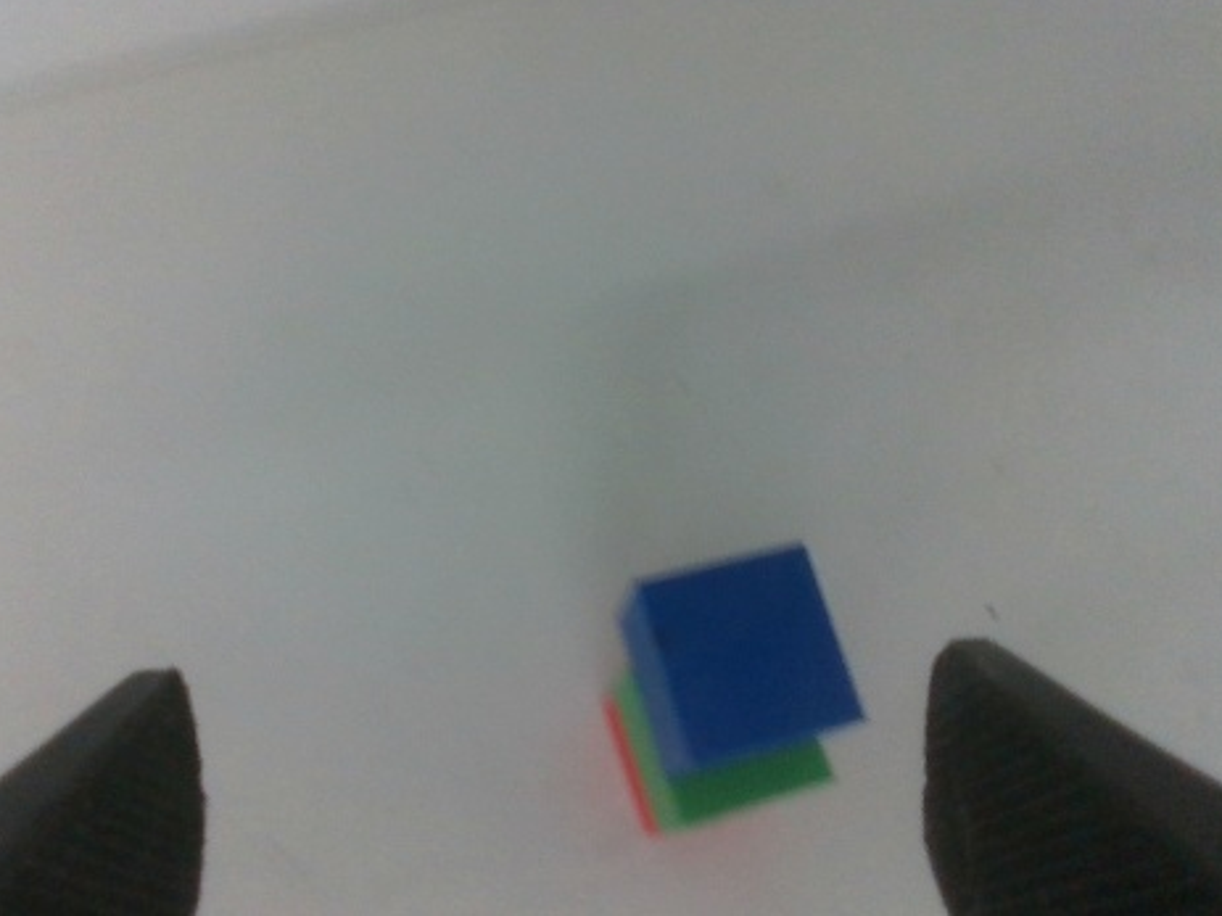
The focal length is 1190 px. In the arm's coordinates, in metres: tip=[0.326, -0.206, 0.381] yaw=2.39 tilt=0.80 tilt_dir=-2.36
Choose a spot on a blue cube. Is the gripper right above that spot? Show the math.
Blue cube: pixel (742, 655)
Spot straight below the gripper: (544, 907)
Offset right in the image ~ 0.054 m
Offset up in the image ~ 0.055 m
Image right, in the arm's axes = (cos(yaw), sin(yaw)) = (cos(2.39), sin(2.39)) = (-0.731, 0.683)
Image up, in the arm's axes = (-sin(yaw), cos(yaw)) = (-0.683, -0.731)
Move = offset right * image right + offset up * image up = 0.054 * (-0.731, 0.683) + 0.055 * (-0.683, -0.731) = (-0.077, -0.003) m
New position = tip + move = (0.326, -0.206) + (-0.077, -0.003) = (0.249, -0.209) m
Distance to move = sqrt((-0.077)**2 + (-0.003)**2) = 0.077 m
Lined up (within 0.02 m)? 0.077 >= 0.02, so no
